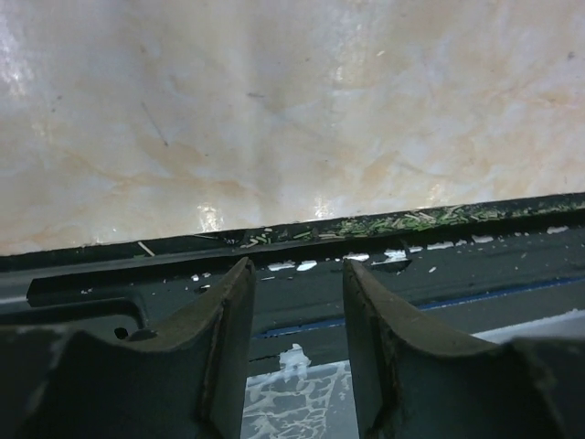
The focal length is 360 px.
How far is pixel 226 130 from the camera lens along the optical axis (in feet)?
0.491

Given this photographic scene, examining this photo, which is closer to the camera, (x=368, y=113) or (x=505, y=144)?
(x=368, y=113)

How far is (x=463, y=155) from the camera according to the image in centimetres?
19.1

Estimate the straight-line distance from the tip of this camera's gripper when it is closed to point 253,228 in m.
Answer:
0.048

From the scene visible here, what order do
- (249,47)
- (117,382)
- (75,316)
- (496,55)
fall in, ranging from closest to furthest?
(117,382)
(249,47)
(496,55)
(75,316)

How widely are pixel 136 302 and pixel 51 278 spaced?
0.148 feet

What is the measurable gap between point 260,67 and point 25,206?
11.4 cm

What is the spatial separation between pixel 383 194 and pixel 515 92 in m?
0.080

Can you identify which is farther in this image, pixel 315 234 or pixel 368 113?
pixel 315 234

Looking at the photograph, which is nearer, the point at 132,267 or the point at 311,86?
the point at 311,86

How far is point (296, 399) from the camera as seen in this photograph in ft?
1.028

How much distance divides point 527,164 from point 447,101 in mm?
80

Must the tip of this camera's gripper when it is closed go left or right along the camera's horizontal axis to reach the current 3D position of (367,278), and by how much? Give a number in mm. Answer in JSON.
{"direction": "right", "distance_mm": 22}

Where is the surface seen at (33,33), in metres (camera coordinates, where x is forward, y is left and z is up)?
(0.113, 0.084, 0.060)

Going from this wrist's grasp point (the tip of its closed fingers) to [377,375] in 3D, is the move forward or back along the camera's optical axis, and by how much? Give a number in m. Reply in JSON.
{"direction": "back", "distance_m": 0.069}

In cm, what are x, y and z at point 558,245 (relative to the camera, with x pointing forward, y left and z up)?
(26.8, -19.8, -1.9)

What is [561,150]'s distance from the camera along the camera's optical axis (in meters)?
0.207

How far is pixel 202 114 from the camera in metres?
0.143

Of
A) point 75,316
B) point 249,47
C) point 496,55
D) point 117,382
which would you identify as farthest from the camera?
point 75,316

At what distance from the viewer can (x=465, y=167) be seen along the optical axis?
197 mm

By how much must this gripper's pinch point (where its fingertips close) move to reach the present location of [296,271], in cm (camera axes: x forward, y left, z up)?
(6.6, 0.1, -1.2)

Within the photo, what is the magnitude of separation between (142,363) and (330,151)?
0.455 feet

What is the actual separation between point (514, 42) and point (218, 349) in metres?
0.174

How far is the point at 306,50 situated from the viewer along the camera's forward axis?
0.137 m

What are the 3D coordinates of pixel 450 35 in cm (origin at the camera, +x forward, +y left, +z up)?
(14.7, -6.4, 7.7)

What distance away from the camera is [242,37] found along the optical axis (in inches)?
5.06

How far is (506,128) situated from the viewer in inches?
7.33
